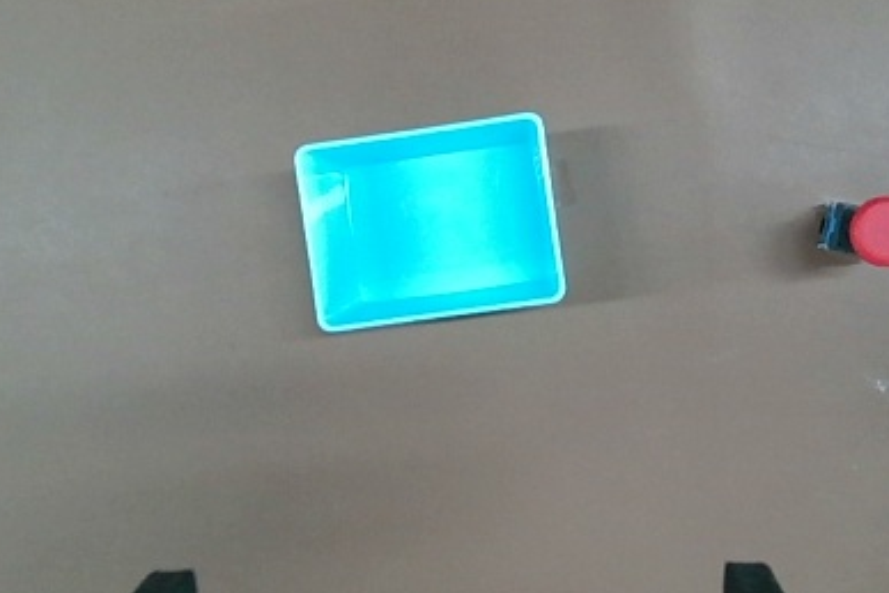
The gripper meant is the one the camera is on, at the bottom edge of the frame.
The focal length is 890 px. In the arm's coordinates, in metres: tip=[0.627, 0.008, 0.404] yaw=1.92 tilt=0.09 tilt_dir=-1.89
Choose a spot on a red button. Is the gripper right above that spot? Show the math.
Red button: pixel (885, 230)
Spot straight below the gripper: (550, 325)
Error right in the image ≈ 0.187 m
Error up in the image ≈ 0.058 m
Image right, in the arm's axes = (cos(yaw), sin(yaw)) = (cos(1.92), sin(1.92)) = (-0.342, 0.940)
Image up, in the arm's axes = (-sin(yaw), cos(yaw)) = (-0.940, -0.342)
Move = error right * image right + error up * image up = 0.187 * (-0.342, 0.940) + 0.058 * (-0.940, -0.342) = (-0.118, 0.156) m
Goal = tip + move = (0.627, 0.008) + (-0.118, 0.156) = (0.509, 0.164) m
Distance to move = sqrt((-0.118)^2 + 0.156^2) = 0.196 m
Lined up (within 0.02 m)? 0.196 >= 0.02, so no
